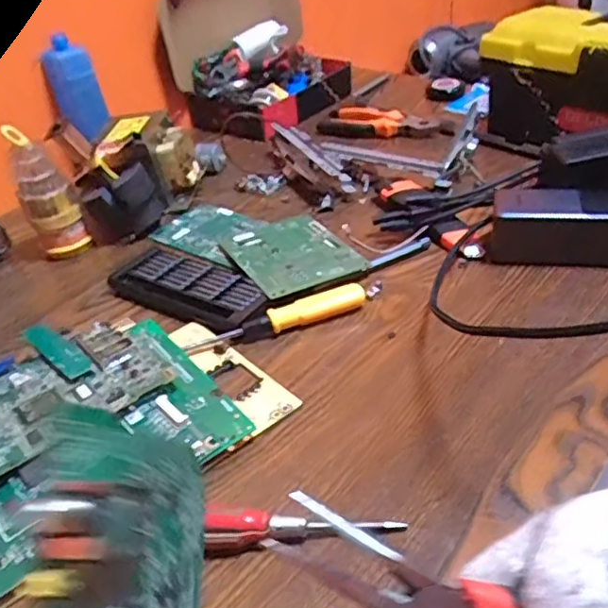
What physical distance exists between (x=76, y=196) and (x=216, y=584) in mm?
431

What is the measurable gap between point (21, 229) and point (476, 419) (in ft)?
1.56

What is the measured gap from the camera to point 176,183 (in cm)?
69.0

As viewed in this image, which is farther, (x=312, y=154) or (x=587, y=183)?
(x=312, y=154)

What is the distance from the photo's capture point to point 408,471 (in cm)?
38.3

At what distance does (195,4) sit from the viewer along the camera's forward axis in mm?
801

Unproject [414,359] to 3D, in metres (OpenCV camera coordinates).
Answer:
(0.084, 0.042, 0.463)

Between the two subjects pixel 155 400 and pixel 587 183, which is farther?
pixel 587 183

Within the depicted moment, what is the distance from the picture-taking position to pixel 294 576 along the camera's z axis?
0.33 m

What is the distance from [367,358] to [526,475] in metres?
0.15

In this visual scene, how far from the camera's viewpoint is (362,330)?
0.50 meters

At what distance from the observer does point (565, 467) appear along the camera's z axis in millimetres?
367

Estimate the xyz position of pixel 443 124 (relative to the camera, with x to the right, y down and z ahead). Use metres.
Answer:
(0.169, -0.214, 0.760)

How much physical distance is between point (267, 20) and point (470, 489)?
748mm

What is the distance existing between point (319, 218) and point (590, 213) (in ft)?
0.85

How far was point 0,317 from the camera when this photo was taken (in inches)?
22.26

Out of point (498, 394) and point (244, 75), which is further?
point (244, 75)

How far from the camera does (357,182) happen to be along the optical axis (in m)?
0.69

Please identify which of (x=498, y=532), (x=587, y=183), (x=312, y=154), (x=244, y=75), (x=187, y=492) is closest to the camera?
(x=187, y=492)

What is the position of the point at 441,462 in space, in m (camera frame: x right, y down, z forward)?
(0.088, 0.102, 0.384)

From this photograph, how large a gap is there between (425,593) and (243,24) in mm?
839

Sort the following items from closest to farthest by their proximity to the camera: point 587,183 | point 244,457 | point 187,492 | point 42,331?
point 187,492
point 244,457
point 42,331
point 587,183

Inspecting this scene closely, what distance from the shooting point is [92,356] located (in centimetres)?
46.8
